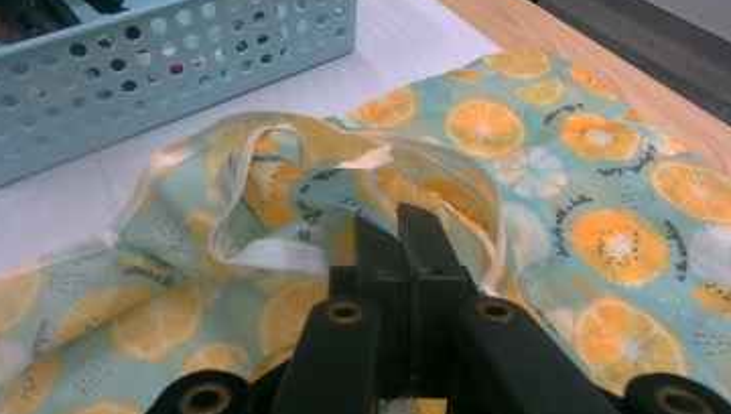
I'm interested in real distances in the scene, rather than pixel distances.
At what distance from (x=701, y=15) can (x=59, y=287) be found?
1.708 metres

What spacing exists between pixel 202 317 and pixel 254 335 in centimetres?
2.8

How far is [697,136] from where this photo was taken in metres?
0.314

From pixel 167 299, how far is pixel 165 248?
0.032 m

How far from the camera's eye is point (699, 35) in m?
1.344

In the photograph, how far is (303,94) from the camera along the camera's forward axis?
1.028ft

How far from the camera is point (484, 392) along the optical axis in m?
0.062

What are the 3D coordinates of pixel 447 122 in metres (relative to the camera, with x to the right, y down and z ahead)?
(0.052, -0.054, 0.286)

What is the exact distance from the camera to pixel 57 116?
0.248 m

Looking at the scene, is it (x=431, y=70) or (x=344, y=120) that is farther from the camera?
(x=431, y=70)

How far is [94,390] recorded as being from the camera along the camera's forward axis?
0.614 ft

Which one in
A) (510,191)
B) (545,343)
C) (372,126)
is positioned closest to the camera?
(545,343)

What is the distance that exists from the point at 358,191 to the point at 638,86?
0.317 m

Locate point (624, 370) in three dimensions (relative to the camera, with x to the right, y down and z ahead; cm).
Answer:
(11.3, 7.1, 19.2)

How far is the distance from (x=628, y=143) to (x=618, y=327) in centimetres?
12.2

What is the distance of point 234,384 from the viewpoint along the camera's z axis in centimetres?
6.0

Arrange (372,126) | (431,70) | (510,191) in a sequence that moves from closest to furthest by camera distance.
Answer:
(510,191), (372,126), (431,70)

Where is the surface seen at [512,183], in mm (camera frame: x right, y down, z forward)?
(85, -13, 257)

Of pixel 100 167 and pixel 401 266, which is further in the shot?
pixel 100 167

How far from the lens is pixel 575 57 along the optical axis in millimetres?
372

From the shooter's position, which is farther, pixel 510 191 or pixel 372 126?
pixel 372 126

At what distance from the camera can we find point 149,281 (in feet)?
0.674

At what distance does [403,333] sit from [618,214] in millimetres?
204
